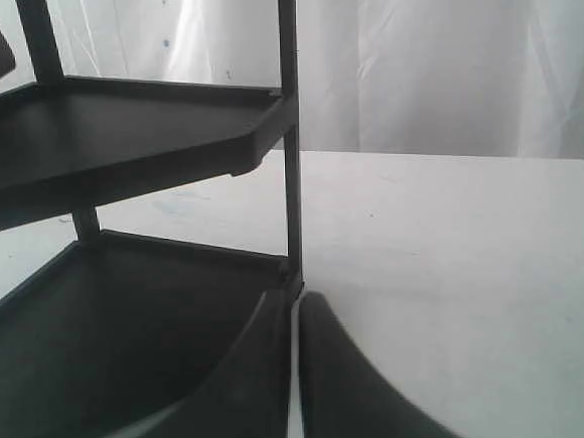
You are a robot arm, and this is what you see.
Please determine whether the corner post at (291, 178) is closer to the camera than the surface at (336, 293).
Yes.
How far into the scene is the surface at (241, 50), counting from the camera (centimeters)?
74.3 centimeters.
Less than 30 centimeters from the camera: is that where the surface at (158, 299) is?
No.
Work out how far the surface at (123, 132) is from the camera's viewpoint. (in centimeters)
30.8 centimeters.
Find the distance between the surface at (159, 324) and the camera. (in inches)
16.3 inches.
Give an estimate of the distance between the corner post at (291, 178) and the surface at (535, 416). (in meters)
0.232 meters.
